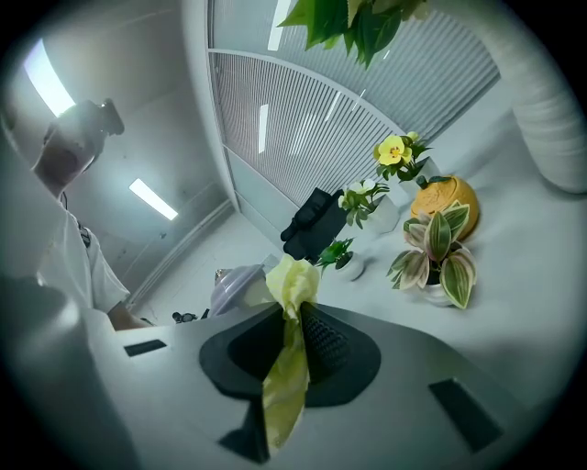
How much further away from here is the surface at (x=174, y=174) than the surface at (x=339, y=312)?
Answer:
1.81 m
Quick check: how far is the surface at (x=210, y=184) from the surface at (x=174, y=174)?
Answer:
0.85 m
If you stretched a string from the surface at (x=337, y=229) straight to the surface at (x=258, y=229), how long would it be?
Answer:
2.98 m
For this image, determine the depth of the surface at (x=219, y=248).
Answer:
3.25 m
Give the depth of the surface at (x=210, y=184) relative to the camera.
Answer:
2.70 m
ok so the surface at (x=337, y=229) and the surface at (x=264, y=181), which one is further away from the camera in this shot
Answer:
the surface at (x=264, y=181)
